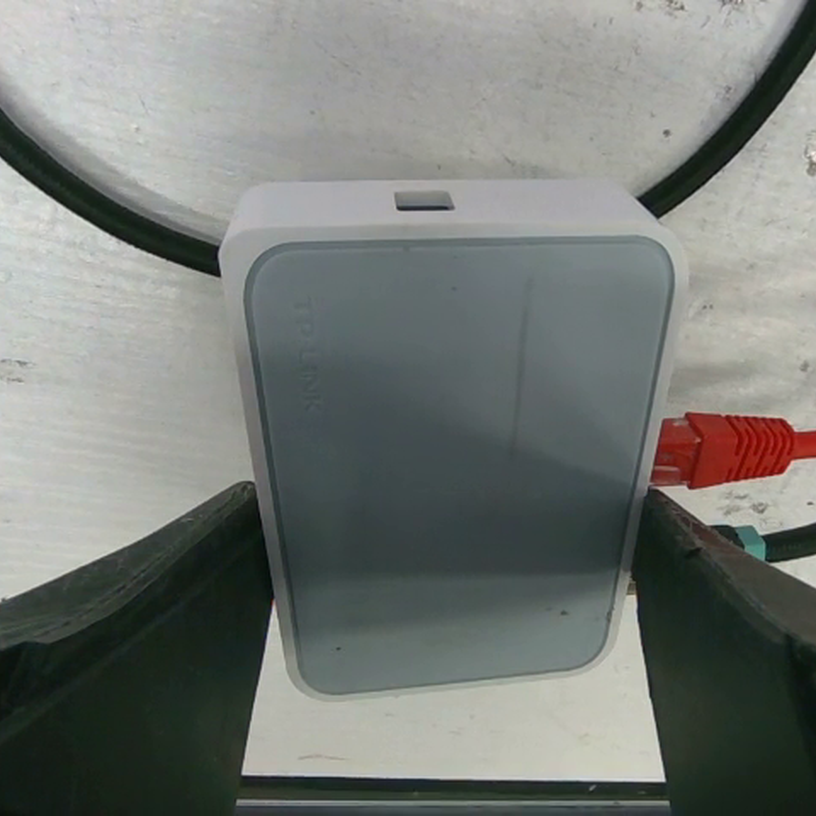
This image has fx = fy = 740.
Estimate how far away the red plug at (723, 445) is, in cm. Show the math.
True size: about 1.4 cm
Endpoints: (722, 483), (725, 415)
Size in pixels = sqrt((725 - 722)^2 + (483 - 415)^2) = 68 px
Depth = focal length * true size / size in pixels = 740 * 1.4 / 68 = 15.2 cm
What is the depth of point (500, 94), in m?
0.154
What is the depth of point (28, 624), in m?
0.079
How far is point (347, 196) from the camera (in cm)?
11.4
